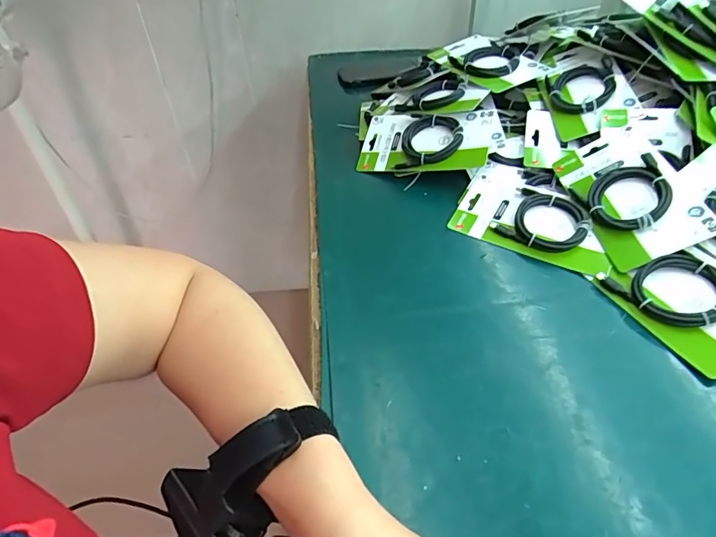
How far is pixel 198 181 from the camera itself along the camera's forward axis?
4.214ft

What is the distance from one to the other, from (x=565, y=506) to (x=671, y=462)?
0.091 m

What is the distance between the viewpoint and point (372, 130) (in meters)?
0.671

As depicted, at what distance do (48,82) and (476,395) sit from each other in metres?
1.226

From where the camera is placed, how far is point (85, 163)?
122.2cm

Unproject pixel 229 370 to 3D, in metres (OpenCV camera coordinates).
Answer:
(-0.081, 0.065, 0.299)

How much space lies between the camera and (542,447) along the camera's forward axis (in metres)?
0.338

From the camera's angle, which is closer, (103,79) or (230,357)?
(230,357)

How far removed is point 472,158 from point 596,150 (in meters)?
0.146

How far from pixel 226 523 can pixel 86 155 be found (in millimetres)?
1230

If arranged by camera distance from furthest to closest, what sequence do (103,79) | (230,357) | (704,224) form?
(103,79), (704,224), (230,357)

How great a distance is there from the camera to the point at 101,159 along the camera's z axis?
4.022ft

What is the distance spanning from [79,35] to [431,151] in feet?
3.031

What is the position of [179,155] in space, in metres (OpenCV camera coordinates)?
(-0.470, -0.300, 1.241)

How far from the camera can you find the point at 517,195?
1.796ft

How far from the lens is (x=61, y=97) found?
113.1 cm

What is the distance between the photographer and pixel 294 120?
116.8cm

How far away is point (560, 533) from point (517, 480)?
39 mm

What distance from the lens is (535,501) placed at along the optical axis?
1.019ft

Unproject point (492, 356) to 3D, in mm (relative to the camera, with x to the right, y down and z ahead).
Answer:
(117, 76, 400)

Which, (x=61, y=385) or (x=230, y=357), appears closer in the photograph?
(x=61, y=385)

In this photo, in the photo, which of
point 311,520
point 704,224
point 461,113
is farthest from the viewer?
point 461,113

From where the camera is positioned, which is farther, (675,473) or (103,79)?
(103,79)
